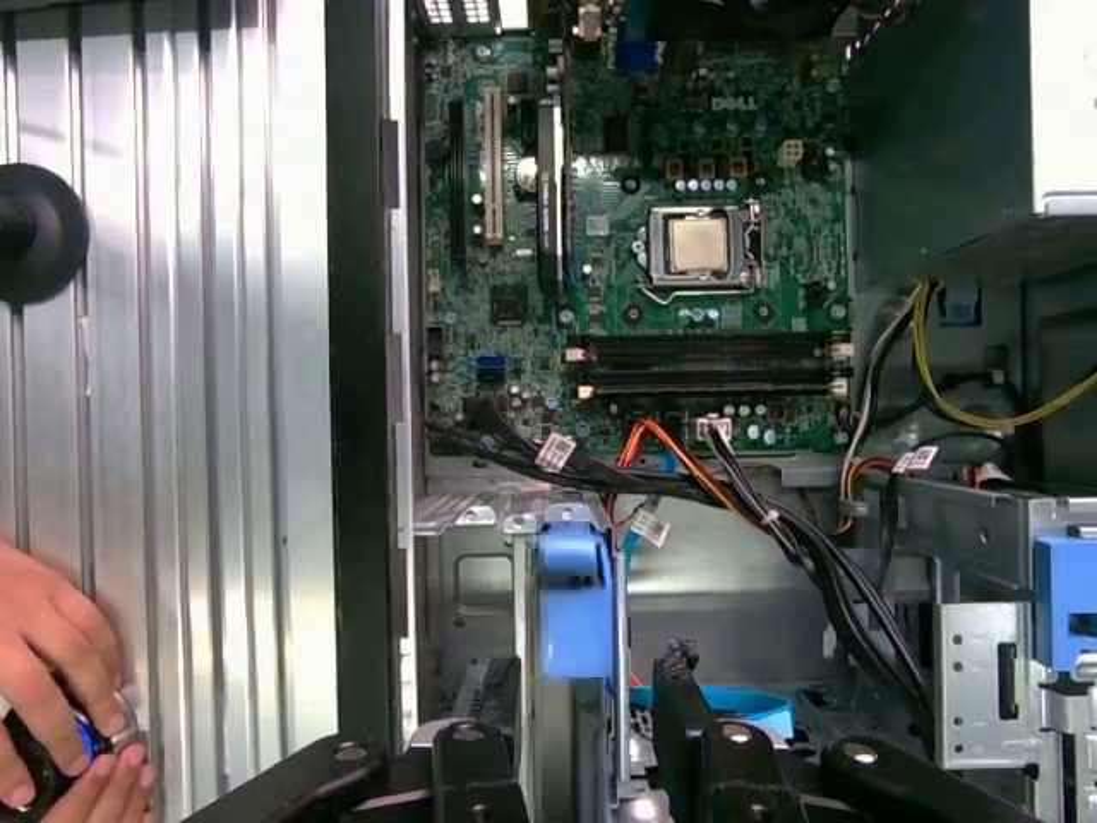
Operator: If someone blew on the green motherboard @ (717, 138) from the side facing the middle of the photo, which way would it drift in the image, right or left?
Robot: Right.
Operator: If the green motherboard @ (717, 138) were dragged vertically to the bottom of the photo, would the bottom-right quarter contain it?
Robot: Yes.
